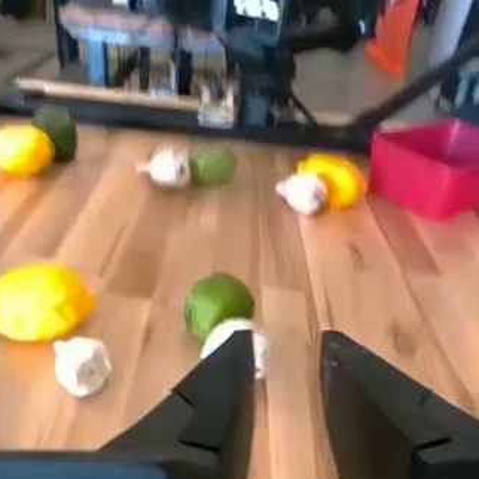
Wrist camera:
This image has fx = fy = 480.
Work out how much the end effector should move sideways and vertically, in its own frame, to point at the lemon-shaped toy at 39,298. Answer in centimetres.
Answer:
Shift 14.6 cm left and 6.7 cm down.
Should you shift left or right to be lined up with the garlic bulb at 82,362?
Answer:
Left, judging by the image.
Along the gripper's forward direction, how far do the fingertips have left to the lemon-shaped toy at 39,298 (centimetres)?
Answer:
About 19.0 cm, forward only.
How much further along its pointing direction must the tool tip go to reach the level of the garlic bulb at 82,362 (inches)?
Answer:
5.9 in in the pointing direction.
